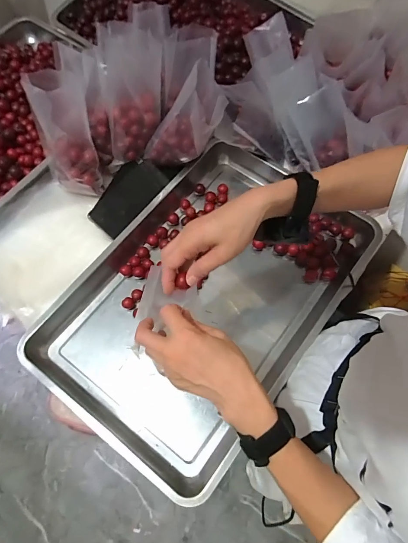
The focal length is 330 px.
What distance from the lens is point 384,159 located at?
0.400 metres

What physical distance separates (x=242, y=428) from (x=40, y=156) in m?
0.685

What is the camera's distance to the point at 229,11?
894 millimetres

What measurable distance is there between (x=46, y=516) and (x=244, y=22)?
5.681 feet

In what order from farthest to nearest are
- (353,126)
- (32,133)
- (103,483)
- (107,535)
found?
(103,483)
(107,535)
(32,133)
(353,126)

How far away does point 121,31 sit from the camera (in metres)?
0.605

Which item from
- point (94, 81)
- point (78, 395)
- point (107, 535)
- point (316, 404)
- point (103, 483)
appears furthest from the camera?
point (103, 483)

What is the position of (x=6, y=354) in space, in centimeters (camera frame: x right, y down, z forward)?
(-92.9, 40.3, 151.1)

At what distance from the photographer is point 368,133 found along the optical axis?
59.3 centimetres

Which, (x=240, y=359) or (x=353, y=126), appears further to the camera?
(x=353, y=126)

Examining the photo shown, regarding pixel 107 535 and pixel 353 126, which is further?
pixel 107 535

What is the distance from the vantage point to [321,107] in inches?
25.08

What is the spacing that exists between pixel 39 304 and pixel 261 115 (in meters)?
0.542

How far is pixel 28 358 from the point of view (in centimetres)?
53.5

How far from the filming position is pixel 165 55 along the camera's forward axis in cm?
61.6

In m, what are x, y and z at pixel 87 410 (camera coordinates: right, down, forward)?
(-0.189, 0.228, 0.510)

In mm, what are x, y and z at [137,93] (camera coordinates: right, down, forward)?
(-117, -305, 614)

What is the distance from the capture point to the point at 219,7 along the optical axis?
897 mm

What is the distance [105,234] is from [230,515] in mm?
1145

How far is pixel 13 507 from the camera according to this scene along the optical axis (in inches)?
46.12

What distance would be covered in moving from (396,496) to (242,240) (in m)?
0.256

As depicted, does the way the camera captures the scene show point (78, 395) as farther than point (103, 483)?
No

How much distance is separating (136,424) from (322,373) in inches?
12.22
